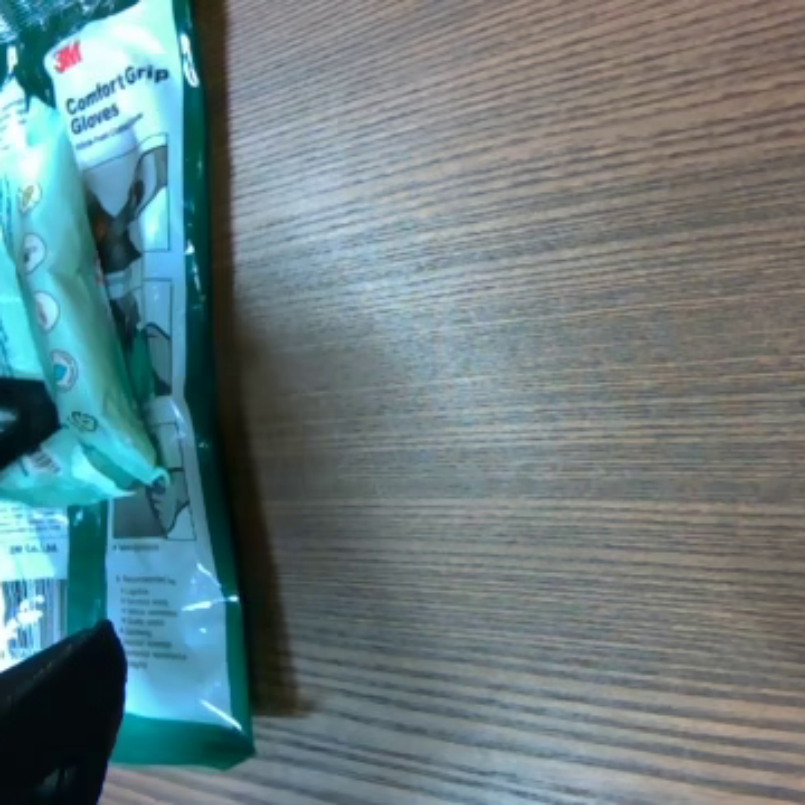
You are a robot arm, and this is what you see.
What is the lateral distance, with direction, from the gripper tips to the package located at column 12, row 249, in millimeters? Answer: My estimate is 152 mm left.
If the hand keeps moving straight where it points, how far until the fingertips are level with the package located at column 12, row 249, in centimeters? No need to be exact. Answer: 16 cm or so.
